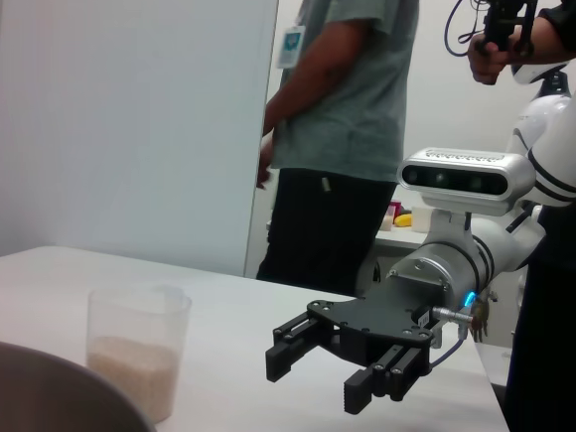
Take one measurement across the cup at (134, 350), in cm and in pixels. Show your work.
Physical span ~ 6.0 cm
Endpoints: (86, 342), (181, 358)
Apparent span = sqrt((181 - 86)**2 + (358 - 342)**2) = 96 px
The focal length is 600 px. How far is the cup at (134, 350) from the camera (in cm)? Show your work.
Distance = focal length * physical span / apparent span = 600 * 6.0 / 96 = 37.5 cm
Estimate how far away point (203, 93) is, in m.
0.826
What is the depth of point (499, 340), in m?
1.955
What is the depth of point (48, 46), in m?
0.844
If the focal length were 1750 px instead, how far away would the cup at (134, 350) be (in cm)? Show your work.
Distance = focal length * physical span / apparent span = 1750 * 6.0 / 96 = 109.4 cm
